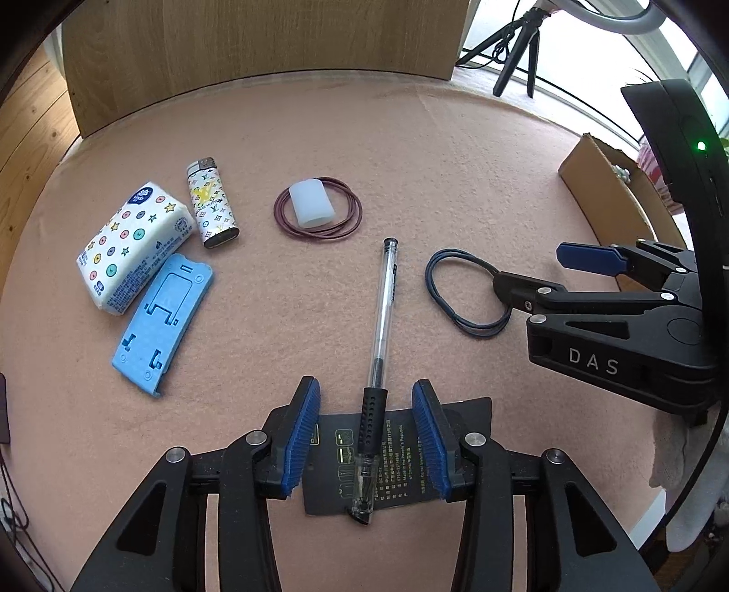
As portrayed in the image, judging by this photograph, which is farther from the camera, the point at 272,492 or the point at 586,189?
the point at 586,189

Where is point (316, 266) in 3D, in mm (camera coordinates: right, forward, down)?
(-27, 151, -24)

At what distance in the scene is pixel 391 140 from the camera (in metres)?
0.20

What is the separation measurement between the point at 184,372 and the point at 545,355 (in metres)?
0.17

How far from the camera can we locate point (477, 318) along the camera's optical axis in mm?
153

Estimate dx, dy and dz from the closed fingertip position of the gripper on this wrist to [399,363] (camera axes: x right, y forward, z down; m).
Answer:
(0.017, 0.007, -0.008)

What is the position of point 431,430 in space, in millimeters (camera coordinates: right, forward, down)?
(22, 85, 40)

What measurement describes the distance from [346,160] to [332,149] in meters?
0.02

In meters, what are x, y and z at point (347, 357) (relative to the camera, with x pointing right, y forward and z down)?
(-0.009, 0.136, 0.023)

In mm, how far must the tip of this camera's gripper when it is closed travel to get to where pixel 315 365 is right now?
25

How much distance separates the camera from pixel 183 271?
0.13 metres

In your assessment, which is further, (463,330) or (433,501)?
(463,330)

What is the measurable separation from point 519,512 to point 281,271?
197 millimetres

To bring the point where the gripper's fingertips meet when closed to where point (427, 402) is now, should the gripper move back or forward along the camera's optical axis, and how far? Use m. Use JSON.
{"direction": "back", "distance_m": 0.030}

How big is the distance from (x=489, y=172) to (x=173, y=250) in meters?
0.25

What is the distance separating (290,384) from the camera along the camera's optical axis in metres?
0.13

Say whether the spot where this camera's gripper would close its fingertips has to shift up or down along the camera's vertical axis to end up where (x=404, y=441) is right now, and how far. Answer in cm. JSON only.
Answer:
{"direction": "down", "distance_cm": 2.8}

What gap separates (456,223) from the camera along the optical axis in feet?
0.58

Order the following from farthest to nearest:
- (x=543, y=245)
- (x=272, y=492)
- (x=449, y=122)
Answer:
1. (x=449, y=122)
2. (x=543, y=245)
3. (x=272, y=492)

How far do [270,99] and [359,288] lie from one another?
23.1 centimetres

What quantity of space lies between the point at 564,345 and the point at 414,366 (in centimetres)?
7.4

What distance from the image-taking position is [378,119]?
213mm

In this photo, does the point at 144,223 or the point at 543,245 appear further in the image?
the point at 543,245

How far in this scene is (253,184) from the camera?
167 mm

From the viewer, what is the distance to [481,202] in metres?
0.19

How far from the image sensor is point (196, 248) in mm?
145

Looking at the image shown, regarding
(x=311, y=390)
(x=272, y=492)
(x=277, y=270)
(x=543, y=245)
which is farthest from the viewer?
(x=543, y=245)
